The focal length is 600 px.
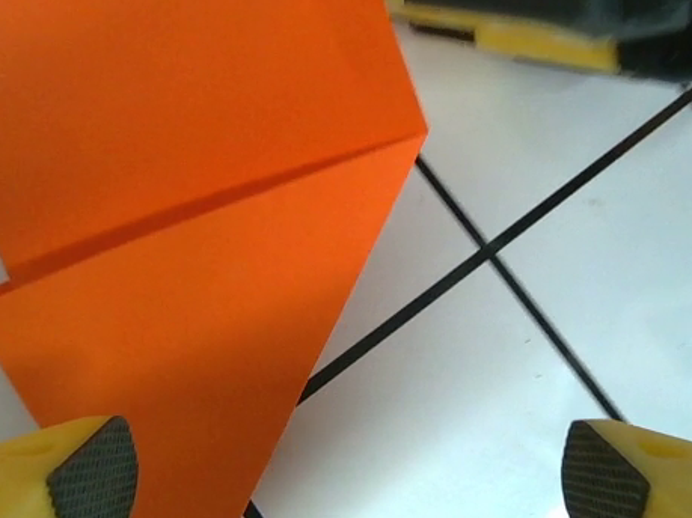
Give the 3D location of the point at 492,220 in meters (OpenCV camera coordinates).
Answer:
(0.046, -0.012, 0.188)

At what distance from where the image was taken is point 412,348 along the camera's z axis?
17.5 centimetres

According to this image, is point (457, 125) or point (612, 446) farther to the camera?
point (457, 125)

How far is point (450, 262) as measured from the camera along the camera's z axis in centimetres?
18.3

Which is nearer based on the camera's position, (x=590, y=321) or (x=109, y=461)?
(x=109, y=461)

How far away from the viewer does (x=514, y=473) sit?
0.565 ft

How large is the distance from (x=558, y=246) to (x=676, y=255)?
41 millimetres

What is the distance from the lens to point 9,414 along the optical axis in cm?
15.5

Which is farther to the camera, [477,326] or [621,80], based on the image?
[621,80]

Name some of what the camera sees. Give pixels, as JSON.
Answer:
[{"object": "sheet", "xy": [163, 91]}]

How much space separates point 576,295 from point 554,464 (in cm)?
5.1

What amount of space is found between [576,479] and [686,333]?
0.12 m

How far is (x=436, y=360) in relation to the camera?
6.91 inches

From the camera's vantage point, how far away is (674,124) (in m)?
0.21

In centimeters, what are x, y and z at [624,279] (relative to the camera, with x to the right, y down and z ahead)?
(8.9, 0.6, 19.1)

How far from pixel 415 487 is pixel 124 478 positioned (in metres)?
0.10

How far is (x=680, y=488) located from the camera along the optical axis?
69mm

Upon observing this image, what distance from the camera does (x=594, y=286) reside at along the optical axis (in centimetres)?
18.8
